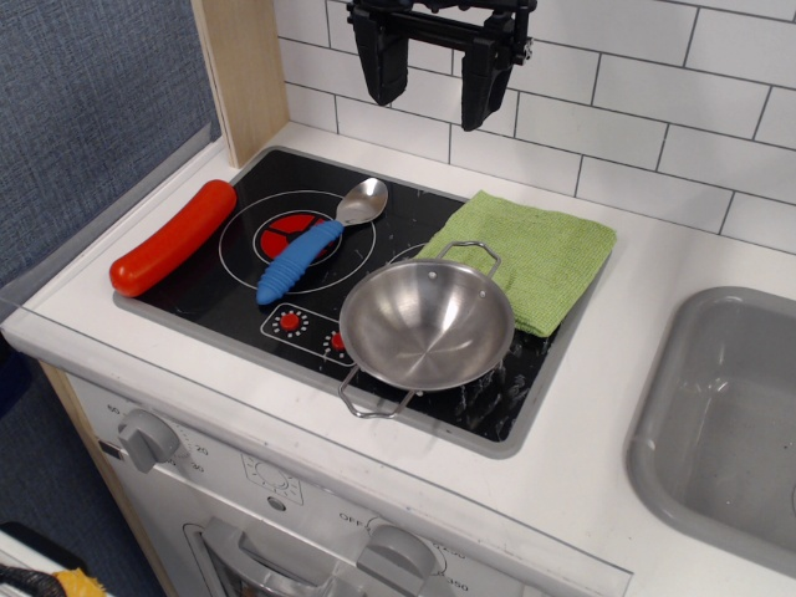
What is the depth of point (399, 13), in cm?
38.1
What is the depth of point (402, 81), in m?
0.418
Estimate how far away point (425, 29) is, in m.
0.372
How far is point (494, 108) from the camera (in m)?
0.395
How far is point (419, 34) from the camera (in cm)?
37.6
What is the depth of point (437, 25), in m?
0.369
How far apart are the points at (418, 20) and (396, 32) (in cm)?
1.5
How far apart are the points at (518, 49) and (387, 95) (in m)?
0.085
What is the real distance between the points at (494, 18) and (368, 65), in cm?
7.3
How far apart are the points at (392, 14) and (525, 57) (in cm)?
7.3
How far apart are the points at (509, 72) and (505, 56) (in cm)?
2.2
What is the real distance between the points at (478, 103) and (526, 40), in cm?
3.7
